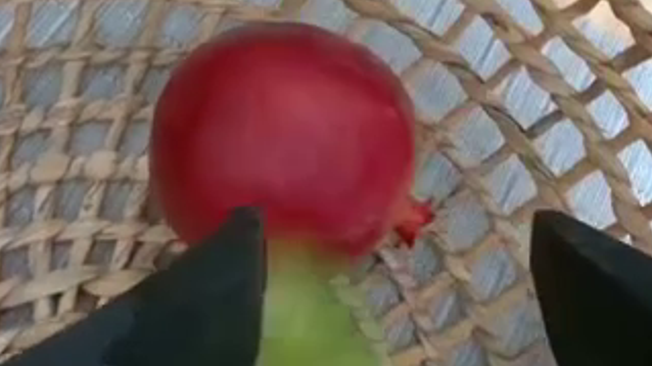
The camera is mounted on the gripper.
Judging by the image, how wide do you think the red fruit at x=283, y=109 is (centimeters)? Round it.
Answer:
8 centimeters
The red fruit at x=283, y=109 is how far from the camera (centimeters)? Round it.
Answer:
18 centimeters
